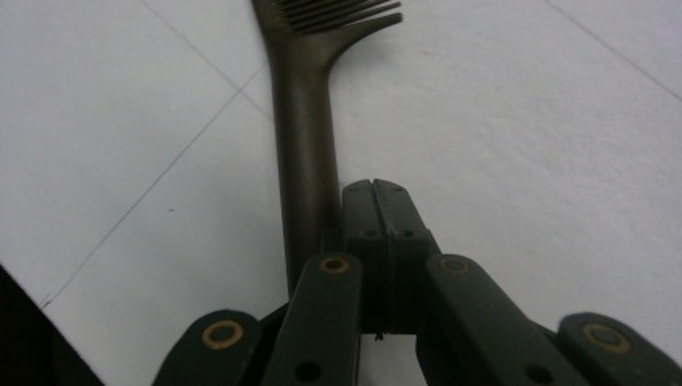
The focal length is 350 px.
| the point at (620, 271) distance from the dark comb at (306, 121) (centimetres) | 11 |
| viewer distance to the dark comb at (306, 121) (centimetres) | 10 |
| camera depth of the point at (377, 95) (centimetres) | 12 |
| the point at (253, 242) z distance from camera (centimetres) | 12 |
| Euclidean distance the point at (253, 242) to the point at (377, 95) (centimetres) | 7 |
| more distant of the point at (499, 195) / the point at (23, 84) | point at (23, 84) |
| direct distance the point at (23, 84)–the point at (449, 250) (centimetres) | 17 |
